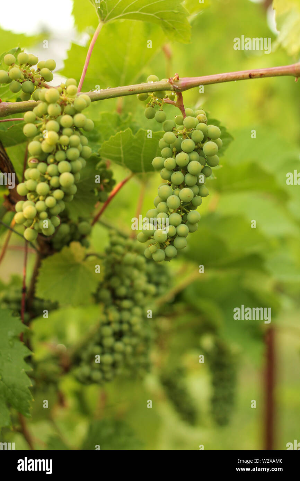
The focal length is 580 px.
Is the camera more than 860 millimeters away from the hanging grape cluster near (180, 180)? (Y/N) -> N
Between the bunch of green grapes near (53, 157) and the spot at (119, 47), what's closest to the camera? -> The bunch of green grapes near (53, 157)
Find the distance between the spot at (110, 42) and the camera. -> Approximately 703 millimeters
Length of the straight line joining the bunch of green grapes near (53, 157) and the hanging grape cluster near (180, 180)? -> Approximately 106 millimeters
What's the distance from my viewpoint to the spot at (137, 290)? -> Approximately 687 millimeters
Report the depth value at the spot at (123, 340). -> Approximately 694 millimeters
